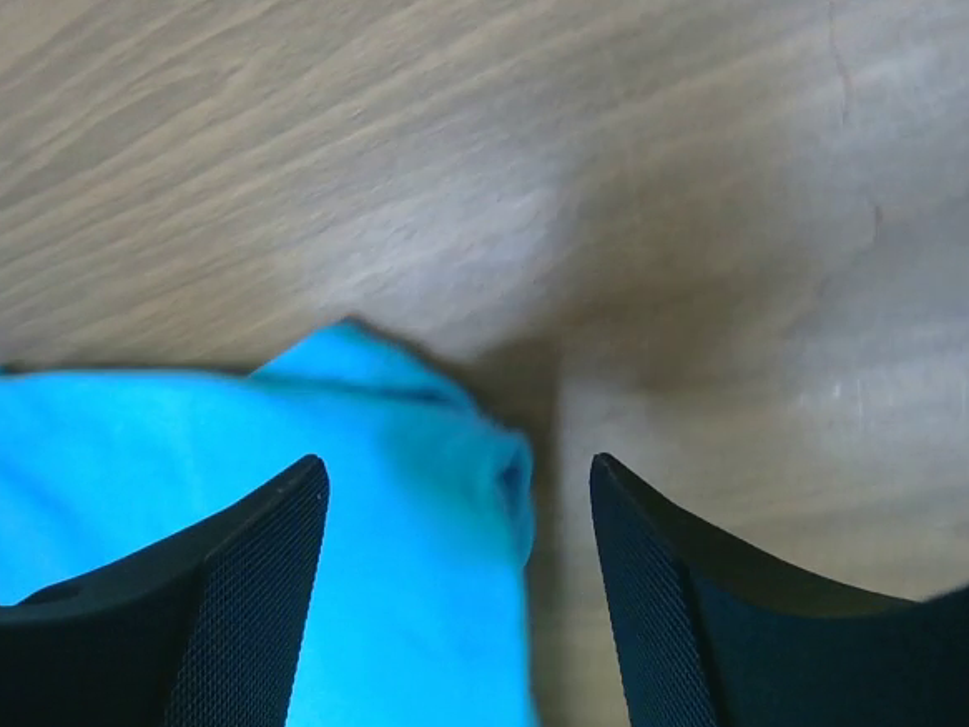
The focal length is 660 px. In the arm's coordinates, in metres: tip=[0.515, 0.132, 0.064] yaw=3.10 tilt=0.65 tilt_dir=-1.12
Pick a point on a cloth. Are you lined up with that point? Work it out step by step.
Cloth: at (75, 466)
Spot straight below the gripper: (496, 423)
Error right in the picture ≈ -0.152 m
Error up in the picture ≈ -0.030 m
Picture right, in the arm's axes = (cos(yaw), sin(yaw)) = (cos(3.10), sin(3.10)) = (-0.999, 0.042)
Picture up, in the arm's axes = (-sin(yaw), cos(yaw)) = (-0.042, -0.999)
Move = error right × picture right + error up × picture up = -0.152 × (-0.999, 0.042) + (-0.030) × (-0.042, -0.999) = (0.153, 0.024) m
Goal = tip + move = (0.515, 0.132) + (0.153, 0.024) = (0.668, 0.156) m
Distance to move = √(0.153² + 0.024²) = 0.155 m
Lined up (within 0.02 m)? 0.155 ≥ 0.02, so no
